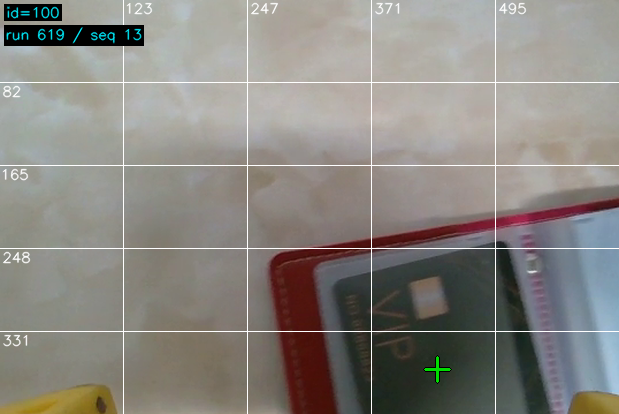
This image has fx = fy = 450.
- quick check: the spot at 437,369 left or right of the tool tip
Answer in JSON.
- {"result": "right"}
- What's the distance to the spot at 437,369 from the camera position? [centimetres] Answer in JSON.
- {"result_cm": 12.9}
